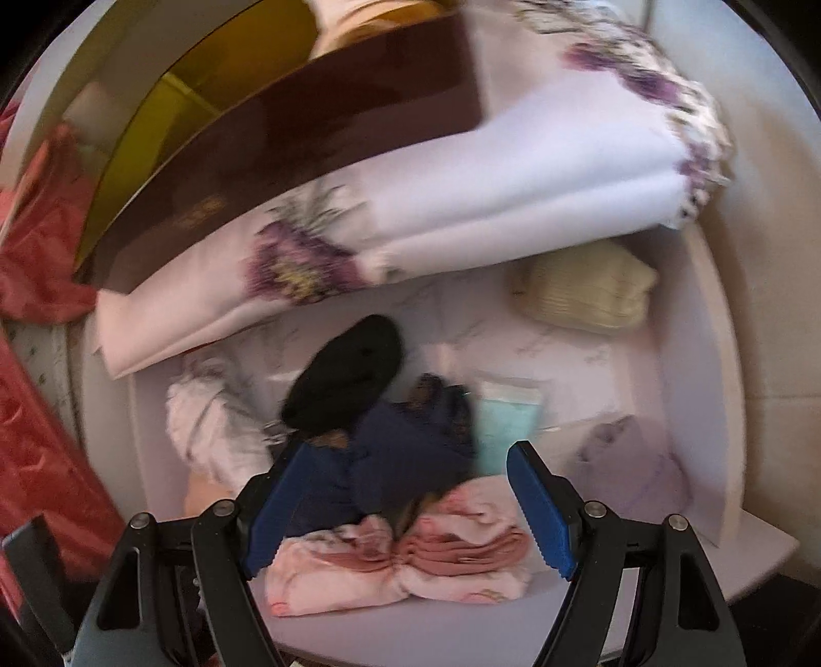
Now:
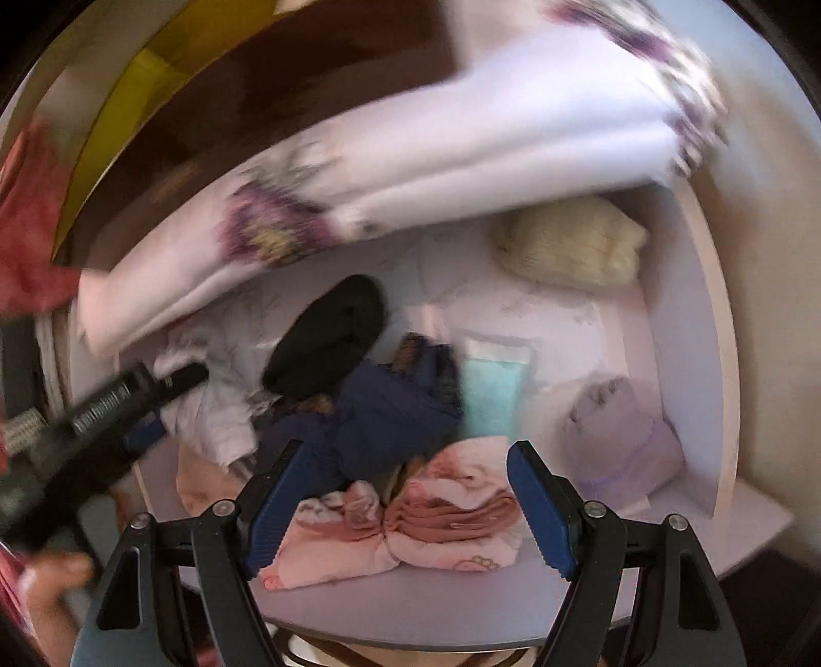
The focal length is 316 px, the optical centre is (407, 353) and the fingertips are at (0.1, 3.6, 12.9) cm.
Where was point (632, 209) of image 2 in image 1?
[643, 252]
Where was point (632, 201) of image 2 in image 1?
[643, 244]
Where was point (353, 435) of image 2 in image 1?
[367, 470]
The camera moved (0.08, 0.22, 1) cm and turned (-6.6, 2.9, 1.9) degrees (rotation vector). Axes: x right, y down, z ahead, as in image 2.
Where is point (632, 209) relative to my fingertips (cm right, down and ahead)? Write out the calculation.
Same point in image 1: (643, 252)
Lens distortion: too large to triangulate
Estimated depth ≈ 16.7 cm
Right of the camera ≈ 16.3 cm
Down from the camera ≈ -10.4 cm
From the fingertips = (right, down, depth) - fingertips = (16.3, -10.4, 16.7) - (0.1, 3.6, 12.9) = (16.2, -14.0, 3.8) cm
Is that point where the fingertips would close? no
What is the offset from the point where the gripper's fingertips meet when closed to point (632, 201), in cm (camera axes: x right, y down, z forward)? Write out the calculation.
Same point in image 1: (643, 244)
Lens distortion: too large to triangulate
Estimated depth ≈ 16.6 cm
Right of the camera ≈ 16.5 cm
Down from the camera ≈ -11.1 cm
From the fingertips = (right, down, depth) - fingertips = (16.5, -11.1, 16.6) - (0.1, 3.6, 12.9) = (16.4, -14.7, 3.7) cm
Is that point where the fingertips would close? no
